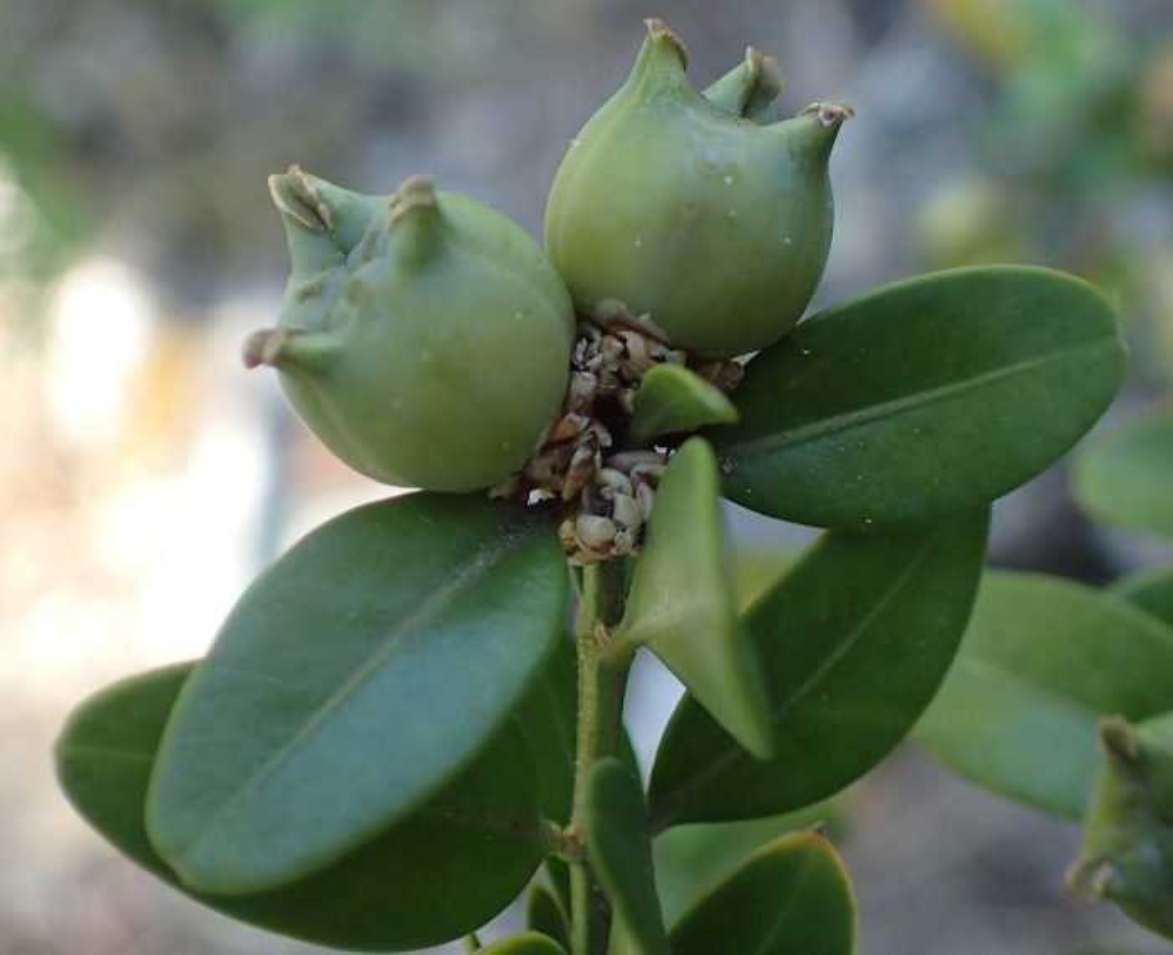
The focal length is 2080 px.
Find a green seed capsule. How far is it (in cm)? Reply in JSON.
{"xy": [697, 205], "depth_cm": 5.6}
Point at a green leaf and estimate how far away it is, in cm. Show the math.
Pixel: (354, 885)
Endpoints: (59, 764), (525, 882)
Span in pixels = √((525 − 59)² + (882 − 764)²) = 481 px
Real span ≈ 1.4 cm
Depth = focal length × real span / span in pixels = 2080 × 1.4 / 481 = 6.1 cm
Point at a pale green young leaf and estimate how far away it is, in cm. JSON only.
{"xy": [697, 602], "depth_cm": 4.9}
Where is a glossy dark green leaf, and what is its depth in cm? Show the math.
Pixel: (354, 686)
Endpoints: (170, 860), (538, 518)
Span in pixels = √((538 − 170)² + (860 − 518)²) = 502 px
Real span ≈ 1.3 cm
Depth = focal length × real span / span in pixels = 2080 × 1.3 / 502 = 5.4 cm
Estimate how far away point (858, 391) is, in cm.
6.0
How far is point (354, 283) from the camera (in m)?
0.055
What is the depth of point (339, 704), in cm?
5.3
